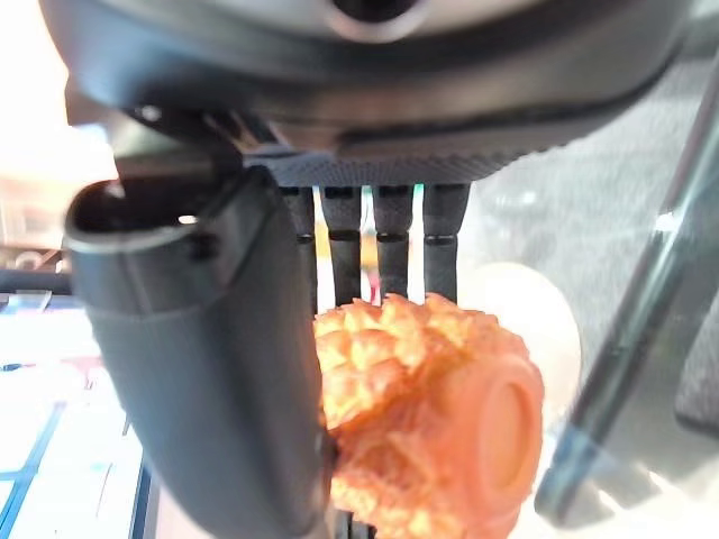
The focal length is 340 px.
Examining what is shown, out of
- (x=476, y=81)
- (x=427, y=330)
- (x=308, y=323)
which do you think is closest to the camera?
(x=476, y=81)

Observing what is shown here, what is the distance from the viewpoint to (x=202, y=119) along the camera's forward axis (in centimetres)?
4.9

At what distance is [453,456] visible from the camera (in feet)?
0.27

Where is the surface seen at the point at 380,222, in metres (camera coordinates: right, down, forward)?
(0.009, -0.024, 0.141)

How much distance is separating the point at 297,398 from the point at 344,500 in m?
0.04

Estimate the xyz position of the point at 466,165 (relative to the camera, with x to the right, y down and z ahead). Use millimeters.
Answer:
(24, -25, 75)

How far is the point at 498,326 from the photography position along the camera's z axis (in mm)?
109

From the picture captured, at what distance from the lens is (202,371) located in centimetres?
4.9

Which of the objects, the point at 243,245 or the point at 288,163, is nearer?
the point at 243,245

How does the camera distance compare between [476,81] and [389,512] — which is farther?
[389,512]

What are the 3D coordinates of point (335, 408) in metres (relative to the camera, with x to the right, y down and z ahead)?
(-0.006, 0.035, 0.092)

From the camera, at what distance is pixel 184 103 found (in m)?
0.05

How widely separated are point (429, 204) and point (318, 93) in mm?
90

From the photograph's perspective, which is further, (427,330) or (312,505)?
(427,330)

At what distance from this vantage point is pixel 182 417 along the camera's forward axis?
0.05 metres

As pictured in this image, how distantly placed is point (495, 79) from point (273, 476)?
0.07 meters

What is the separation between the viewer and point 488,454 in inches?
3.53

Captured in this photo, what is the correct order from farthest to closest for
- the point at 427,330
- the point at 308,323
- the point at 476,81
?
the point at 427,330 → the point at 308,323 → the point at 476,81

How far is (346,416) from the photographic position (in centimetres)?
8.9

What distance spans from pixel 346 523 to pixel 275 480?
0.126ft

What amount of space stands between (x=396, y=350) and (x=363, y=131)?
0.218 feet

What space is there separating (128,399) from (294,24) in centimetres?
5.6

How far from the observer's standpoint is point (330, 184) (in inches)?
3.51
